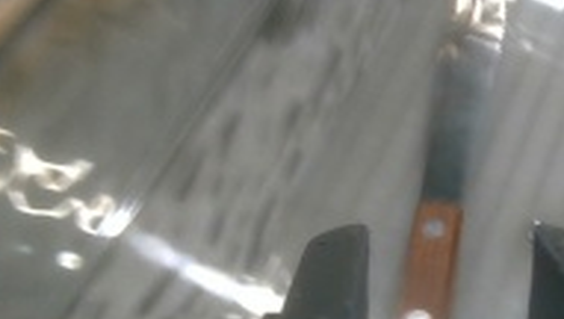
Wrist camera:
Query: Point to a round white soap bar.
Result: not in this picture
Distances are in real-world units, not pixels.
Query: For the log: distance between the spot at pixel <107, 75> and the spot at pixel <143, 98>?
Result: 1.9 cm
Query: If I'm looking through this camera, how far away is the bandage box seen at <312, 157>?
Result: not visible
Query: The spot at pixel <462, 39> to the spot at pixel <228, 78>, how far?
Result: 8.2 cm
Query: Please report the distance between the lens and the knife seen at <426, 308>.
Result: 18.0 cm
